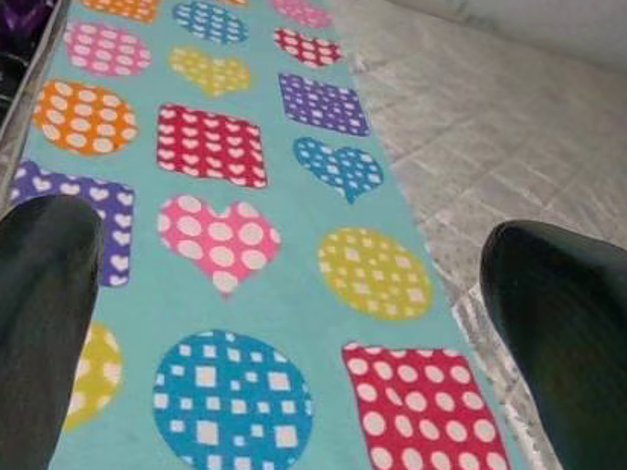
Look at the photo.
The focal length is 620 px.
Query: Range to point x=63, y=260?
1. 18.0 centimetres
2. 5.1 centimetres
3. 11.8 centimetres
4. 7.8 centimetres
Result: 4
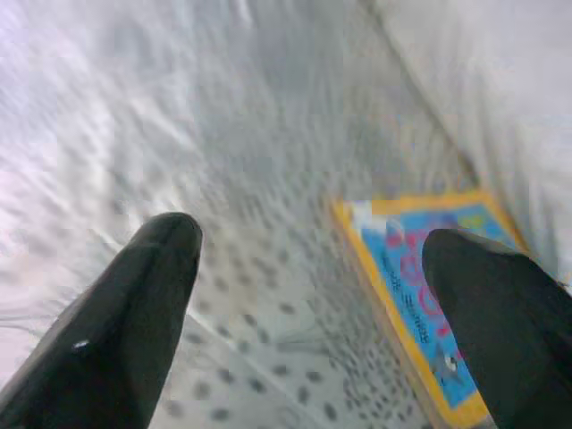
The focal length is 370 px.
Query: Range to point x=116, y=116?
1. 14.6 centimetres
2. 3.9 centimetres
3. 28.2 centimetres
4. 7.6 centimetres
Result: 3
